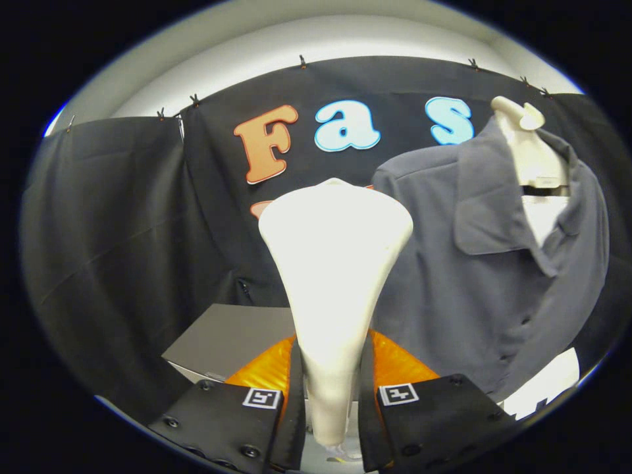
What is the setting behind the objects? A black cloth backdrop is clipped up in front of a pale wall.
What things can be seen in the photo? There is a smooth white object between the gripper's jaws, a dark grey collared shirt, a grey box-like object and some colourful cut-out letters.
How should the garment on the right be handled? Move it gently, keeping it supported so that the fabric doesn't slip, crease or snag.
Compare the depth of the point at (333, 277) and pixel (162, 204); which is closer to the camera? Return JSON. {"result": "point at (333, 277)"}
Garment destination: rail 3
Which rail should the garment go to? Rail 3
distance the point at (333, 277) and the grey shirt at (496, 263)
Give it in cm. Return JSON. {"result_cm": 18}
